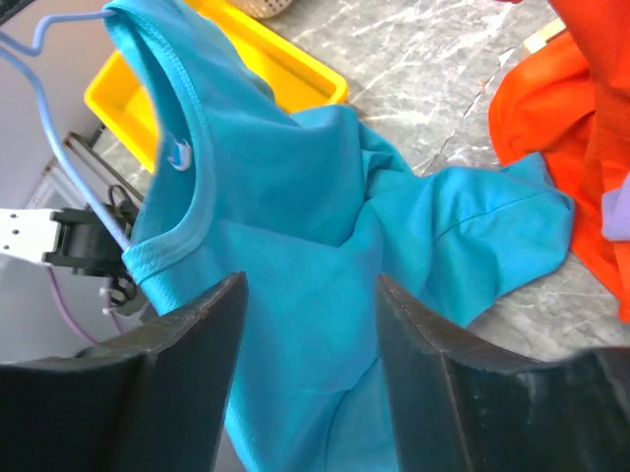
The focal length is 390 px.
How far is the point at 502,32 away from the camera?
45.3 centimetres

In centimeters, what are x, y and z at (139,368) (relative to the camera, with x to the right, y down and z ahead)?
(-3.1, 2.3, 6.5)

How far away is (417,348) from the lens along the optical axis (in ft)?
0.264

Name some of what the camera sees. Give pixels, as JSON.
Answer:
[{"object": "teal cloth", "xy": [315, 246]}]

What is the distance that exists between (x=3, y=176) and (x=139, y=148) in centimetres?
30.6

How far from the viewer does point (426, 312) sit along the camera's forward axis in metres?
0.102

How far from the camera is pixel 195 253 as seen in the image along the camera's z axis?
0.176 m

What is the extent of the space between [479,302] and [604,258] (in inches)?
5.08

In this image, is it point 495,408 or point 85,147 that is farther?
point 85,147

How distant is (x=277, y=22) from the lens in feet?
1.877

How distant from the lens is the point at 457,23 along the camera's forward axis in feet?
1.557

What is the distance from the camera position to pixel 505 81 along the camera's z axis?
401mm

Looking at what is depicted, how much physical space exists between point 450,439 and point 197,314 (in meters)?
0.065

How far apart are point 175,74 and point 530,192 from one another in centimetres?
32.4

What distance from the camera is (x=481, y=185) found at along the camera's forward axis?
387 mm

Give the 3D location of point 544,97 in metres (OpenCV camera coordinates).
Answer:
(0.213, -0.131, 0.368)

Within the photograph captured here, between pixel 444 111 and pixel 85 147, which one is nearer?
pixel 444 111

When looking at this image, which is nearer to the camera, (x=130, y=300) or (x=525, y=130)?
(x=525, y=130)
